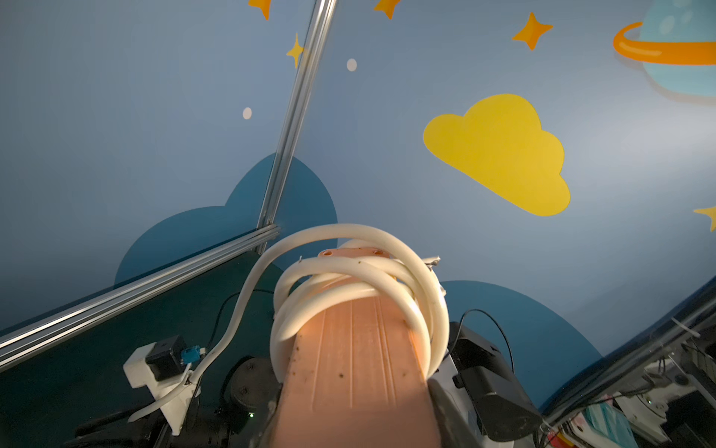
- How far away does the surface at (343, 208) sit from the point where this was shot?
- Close to 71.2 centimetres.
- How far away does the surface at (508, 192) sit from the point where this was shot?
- Close to 57.2 centimetres.
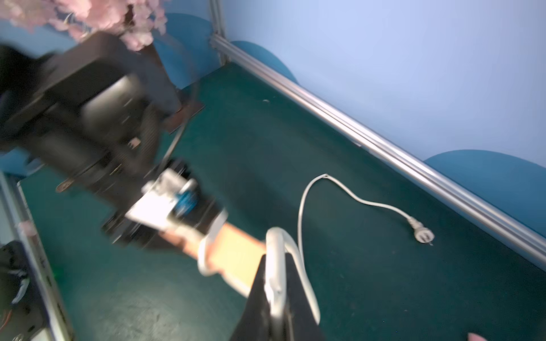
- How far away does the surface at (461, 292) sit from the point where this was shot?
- Close to 39.8 centimetres.
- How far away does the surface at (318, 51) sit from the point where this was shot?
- Close to 52.6 centimetres.
